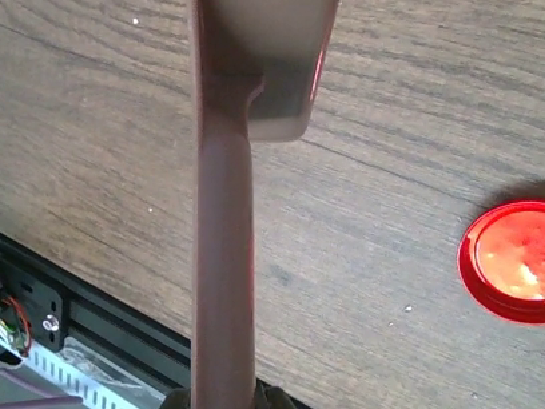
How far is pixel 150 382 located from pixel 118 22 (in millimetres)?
285

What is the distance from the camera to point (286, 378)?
36.6cm

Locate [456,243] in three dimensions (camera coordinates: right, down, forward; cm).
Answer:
(9.8, 2.2, 29.2)

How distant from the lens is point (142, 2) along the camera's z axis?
13.12 inches

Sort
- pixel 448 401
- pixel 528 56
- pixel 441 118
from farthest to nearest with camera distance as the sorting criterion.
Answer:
pixel 448 401
pixel 441 118
pixel 528 56

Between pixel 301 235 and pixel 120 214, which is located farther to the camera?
pixel 120 214

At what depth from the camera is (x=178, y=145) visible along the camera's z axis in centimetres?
35.1

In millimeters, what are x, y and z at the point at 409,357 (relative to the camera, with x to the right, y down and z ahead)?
(82, 93, 322)

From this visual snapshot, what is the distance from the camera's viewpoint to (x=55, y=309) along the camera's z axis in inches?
17.55

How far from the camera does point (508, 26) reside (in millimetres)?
256

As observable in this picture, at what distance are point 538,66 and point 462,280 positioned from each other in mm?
109

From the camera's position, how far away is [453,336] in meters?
0.306

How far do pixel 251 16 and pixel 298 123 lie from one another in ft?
0.123

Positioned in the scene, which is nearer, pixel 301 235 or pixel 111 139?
pixel 301 235

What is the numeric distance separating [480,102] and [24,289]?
396 millimetres

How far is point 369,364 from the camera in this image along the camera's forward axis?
1.098 ft

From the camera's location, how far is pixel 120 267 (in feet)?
1.334

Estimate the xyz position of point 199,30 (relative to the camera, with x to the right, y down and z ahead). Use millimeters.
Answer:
(-13, -30, 92)

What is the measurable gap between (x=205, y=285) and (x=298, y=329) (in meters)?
0.282

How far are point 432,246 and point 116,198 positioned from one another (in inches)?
8.93

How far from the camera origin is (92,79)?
0.366m

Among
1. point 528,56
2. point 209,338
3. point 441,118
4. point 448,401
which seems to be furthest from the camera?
point 448,401

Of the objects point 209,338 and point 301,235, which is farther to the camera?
point 301,235
